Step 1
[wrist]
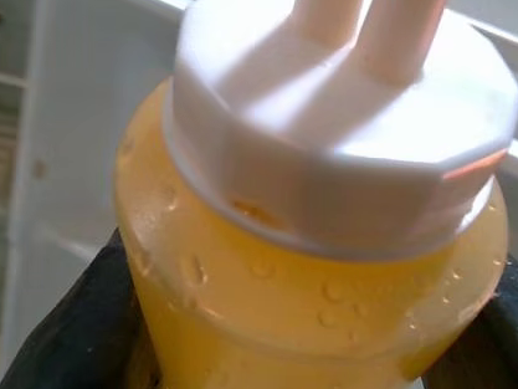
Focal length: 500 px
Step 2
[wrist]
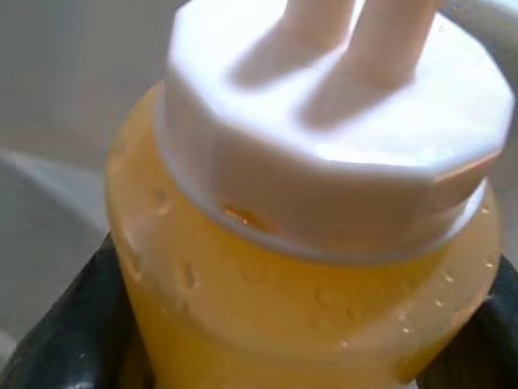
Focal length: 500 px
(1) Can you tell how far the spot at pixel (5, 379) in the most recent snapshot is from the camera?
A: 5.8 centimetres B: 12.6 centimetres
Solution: A
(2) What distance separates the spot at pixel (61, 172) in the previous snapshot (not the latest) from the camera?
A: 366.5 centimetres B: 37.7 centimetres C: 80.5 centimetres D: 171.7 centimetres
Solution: B
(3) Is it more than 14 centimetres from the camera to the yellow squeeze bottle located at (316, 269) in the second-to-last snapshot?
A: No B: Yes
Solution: A
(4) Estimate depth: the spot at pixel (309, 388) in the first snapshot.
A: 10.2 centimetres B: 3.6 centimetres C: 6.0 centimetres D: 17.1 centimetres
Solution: C
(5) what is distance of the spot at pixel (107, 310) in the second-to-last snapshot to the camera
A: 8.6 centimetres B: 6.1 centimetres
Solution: B
